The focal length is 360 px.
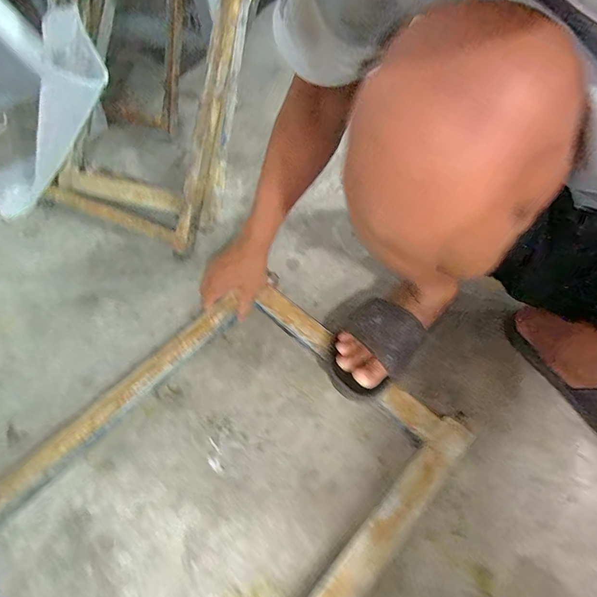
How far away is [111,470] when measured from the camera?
467 mm

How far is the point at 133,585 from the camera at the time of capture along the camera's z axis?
0.403m

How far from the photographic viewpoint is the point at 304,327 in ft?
1.764

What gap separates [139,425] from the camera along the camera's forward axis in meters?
0.492

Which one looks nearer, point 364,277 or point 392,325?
point 392,325

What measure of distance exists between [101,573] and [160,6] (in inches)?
50.14

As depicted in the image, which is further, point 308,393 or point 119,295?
point 119,295

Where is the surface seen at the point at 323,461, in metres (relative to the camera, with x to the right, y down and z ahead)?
(0.032, 0.214, 0.469)

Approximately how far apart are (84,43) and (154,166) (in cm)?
27.0

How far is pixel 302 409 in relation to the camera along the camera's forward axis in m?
0.505

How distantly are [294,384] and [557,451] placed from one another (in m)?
0.347

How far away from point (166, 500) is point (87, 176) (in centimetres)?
66.0

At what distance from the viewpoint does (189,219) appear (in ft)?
2.056

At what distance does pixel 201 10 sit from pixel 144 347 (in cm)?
79.4

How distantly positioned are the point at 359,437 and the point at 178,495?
9.61 inches

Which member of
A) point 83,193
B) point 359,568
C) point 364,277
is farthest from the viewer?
point 83,193

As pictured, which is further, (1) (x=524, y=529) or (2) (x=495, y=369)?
(2) (x=495, y=369)

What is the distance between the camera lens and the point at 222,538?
42.6 cm

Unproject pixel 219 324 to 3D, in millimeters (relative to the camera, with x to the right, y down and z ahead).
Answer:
(-122, 41, 556)

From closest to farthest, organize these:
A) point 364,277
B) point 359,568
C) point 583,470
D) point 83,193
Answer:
point 359,568, point 583,470, point 364,277, point 83,193

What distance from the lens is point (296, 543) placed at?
1.380ft

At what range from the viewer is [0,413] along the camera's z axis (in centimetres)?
53.8

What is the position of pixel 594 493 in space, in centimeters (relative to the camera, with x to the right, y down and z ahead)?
(35.3, 23.3, 43.2)
